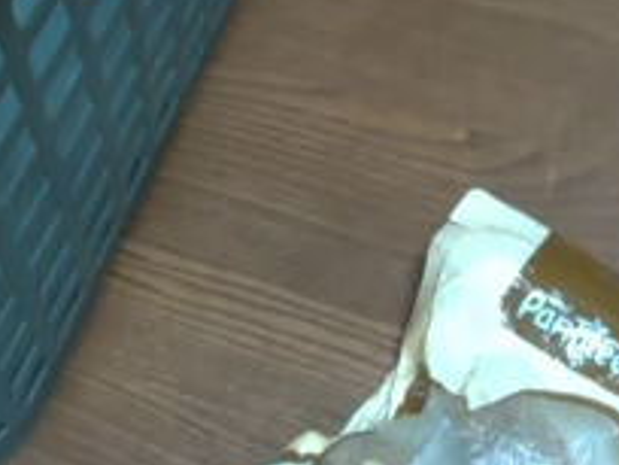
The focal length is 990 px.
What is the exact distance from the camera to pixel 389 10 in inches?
22.28

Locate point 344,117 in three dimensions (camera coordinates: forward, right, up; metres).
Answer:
(0.529, 0.019, 0.061)

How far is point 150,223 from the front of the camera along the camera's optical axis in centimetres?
49.9

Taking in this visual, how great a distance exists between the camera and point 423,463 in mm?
396

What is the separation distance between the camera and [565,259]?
46.0cm

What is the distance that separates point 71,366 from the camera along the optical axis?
462 mm

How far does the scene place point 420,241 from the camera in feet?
1.61

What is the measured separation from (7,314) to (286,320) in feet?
0.51

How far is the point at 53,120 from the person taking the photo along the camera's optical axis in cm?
33.6

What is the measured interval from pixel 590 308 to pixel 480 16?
201mm

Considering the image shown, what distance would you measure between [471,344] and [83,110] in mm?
193

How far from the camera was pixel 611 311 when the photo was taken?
17.36 inches

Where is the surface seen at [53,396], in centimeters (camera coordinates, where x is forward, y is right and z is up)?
(45.5, -11.8, -7.6)

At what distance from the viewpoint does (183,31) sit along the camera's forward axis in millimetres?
452

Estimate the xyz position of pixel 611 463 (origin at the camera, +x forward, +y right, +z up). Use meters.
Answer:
(0.408, 0.127, -0.097)

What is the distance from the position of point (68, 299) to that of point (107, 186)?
49 millimetres

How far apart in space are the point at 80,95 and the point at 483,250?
0.652 ft

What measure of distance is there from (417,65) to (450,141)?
5.4 cm
